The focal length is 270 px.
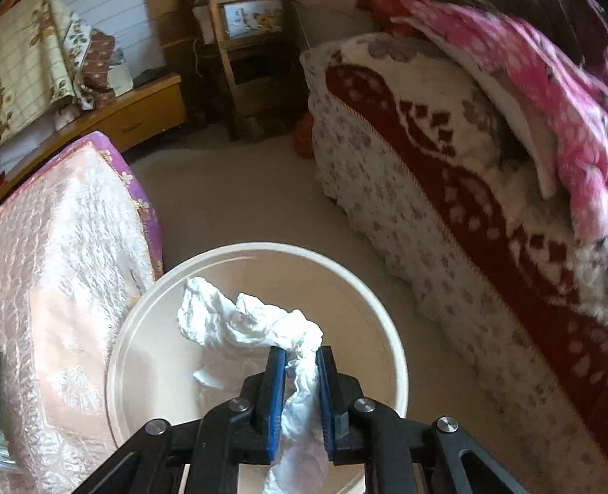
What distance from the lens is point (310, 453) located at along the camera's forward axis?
8.1cm

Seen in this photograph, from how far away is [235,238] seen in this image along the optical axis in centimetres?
80.4

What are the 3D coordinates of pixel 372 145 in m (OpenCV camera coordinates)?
(0.128, -0.194, 0.481)

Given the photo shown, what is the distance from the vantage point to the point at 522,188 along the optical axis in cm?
26.4

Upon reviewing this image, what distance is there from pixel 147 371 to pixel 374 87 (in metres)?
0.509

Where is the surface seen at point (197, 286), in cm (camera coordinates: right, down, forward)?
(-5.9, 2.1, 14.3)

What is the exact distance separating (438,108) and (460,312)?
0.337 meters

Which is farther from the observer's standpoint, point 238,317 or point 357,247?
point 357,247

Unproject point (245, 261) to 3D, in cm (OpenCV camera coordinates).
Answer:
(-5.9, 1.4, 27.0)

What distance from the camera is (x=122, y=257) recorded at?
0.366 m

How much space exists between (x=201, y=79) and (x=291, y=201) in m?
1.009

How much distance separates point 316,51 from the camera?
0.512 meters

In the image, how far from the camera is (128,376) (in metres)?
0.199

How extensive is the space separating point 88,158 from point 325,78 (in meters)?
0.495

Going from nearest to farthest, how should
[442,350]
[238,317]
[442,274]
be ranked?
[238,317], [442,274], [442,350]

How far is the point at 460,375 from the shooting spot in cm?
47.2

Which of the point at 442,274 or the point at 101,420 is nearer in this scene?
the point at 101,420

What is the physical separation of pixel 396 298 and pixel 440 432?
59.5cm

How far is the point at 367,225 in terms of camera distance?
2.196 feet

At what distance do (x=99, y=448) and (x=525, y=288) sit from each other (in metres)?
0.452

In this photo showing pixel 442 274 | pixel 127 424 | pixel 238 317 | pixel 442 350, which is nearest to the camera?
pixel 238 317

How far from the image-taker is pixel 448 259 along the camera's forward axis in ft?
1.291

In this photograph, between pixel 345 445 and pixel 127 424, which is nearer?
pixel 345 445
